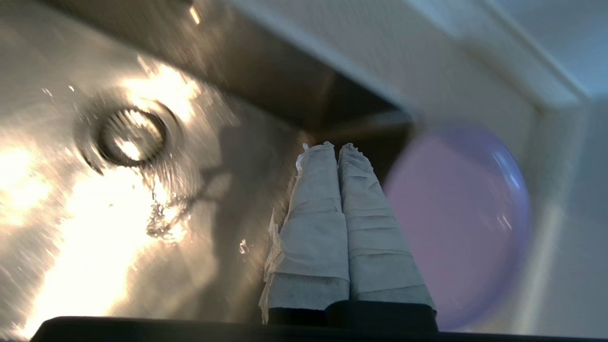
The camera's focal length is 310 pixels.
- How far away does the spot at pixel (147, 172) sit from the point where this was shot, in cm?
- 41.1 cm
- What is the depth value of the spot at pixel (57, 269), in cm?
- 36.1 cm
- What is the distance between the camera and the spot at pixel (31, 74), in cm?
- 36.3 cm
